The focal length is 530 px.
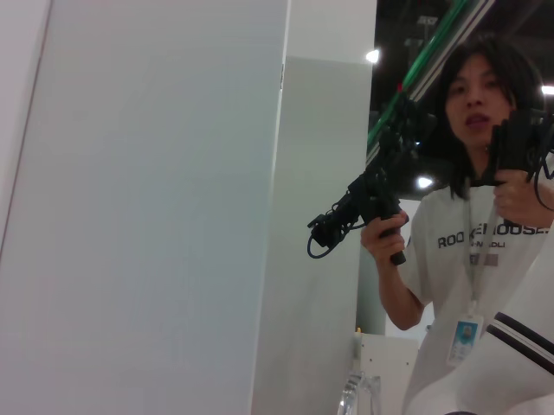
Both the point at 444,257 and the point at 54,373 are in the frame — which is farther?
the point at 444,257

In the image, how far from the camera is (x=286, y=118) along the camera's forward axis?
1922mm

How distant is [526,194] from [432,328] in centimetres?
36.0

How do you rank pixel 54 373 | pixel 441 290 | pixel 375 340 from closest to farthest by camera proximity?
1. pixel 54 373
2. pixel 441 290
3. pixel 375 340

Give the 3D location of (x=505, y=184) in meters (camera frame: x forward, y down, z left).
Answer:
(0.816, -0.040, -0.359)

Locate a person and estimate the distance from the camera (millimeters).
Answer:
(472,250), 1031 millimeters

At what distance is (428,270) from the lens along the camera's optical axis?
110.0cm

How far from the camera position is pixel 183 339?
77.6 cm

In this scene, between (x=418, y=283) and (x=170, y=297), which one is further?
(x=418, y=283)

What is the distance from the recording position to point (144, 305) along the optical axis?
2.549 feet

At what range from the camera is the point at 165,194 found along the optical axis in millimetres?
810

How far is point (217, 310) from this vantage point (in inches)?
31.08

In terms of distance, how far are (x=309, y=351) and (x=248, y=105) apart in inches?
44.65

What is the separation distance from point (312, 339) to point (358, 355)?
0.165 m

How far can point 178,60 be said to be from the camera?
2.787 ft

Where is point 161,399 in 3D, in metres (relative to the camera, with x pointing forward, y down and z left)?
(0.757, 0.270, 0.156)

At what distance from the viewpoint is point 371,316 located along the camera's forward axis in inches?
80.44

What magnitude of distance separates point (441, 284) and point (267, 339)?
82.9 centimetres
